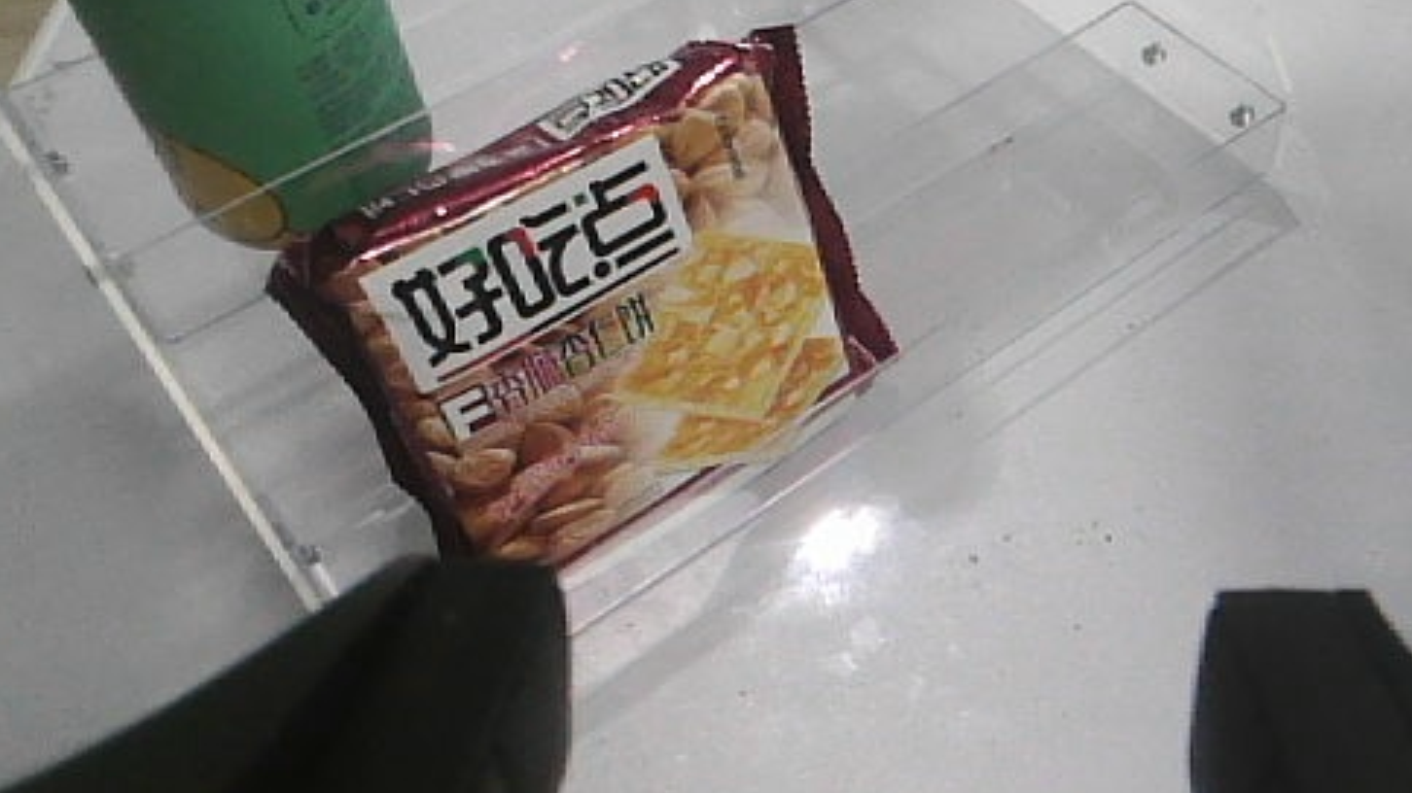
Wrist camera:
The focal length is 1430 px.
**How much is the width of the red snack pack?
A) 0.396 m
B) 0.134 m
C) 0.231 m**
B) 0.134 m

**depth of the red snack pack
A) 0.369 m
B) 0.568 m
C) 0.240 m
D) 0.874 m**
A) 0.369 m

